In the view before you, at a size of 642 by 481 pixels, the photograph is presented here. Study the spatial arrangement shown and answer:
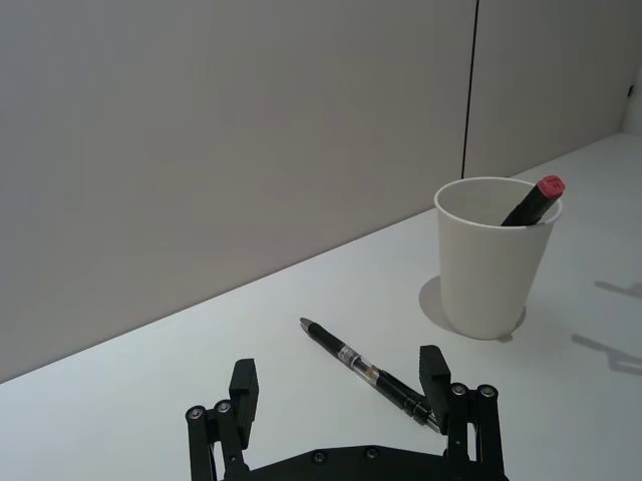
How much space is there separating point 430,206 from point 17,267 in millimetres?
440

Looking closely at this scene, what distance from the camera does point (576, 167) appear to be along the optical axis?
59.9 cm

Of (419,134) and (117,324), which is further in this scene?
(419,134)

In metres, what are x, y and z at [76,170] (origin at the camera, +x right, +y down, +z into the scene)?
(-0.181, -0.047, 0.288)

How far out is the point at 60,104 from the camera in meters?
0.268

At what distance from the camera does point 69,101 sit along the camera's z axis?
0.886ft

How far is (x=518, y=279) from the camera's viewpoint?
27.8 cm

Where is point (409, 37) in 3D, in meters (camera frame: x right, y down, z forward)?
(0.089, -0.202, 0.400)

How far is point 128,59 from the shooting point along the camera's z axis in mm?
279

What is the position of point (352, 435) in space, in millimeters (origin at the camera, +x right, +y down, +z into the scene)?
(19, 130, 255)

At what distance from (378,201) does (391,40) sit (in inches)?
6.78

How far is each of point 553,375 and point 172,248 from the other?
32.1 cm

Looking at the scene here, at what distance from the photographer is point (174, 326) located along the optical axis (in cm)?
35.5

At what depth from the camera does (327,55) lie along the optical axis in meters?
0.360

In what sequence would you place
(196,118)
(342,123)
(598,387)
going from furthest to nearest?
(342,123), (196,118), (598,387)

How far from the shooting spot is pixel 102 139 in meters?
0.290

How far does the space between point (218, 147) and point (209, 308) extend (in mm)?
149

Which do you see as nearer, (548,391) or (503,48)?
(548,391)

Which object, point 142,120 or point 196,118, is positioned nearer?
point 142,120

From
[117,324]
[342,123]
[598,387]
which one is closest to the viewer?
[598,387]

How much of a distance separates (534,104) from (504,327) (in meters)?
0.386

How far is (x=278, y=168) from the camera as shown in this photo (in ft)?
1.238

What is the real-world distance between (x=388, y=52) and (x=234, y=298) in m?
0.288
